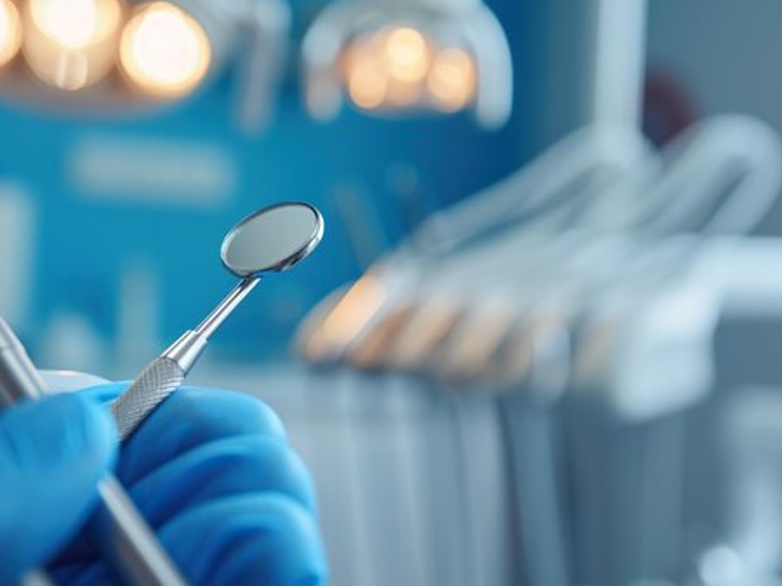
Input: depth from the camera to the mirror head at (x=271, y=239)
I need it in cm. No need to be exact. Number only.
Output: 44
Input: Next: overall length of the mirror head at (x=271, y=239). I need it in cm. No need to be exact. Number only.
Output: 2
